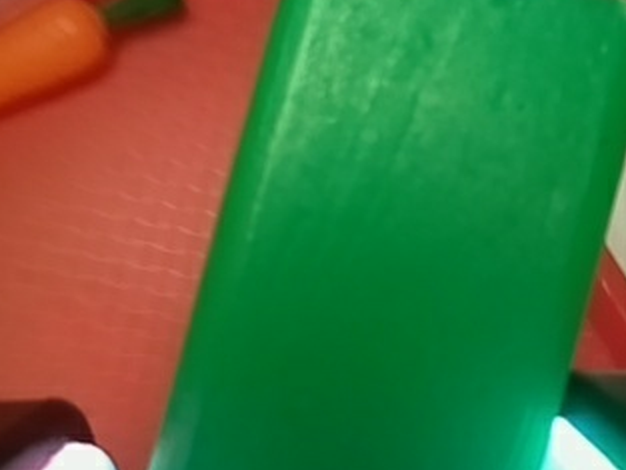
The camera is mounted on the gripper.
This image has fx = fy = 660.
Camera-to-spot at pixel column 99, row 371 range?
About 24.3 centimetres

Camera-to-spot at pixel column 251, row 31 range?
About 25.5 centimetres

Camera-to-spot at pixel column 127, row 75 range?
About 24.8 centimetres

Camera-to-spot at pixel column 107, row 127 range?
About 24.6 centimetres

Camera-to-spot at pixel column 59, row 75 range?
About 23.4 centimetres

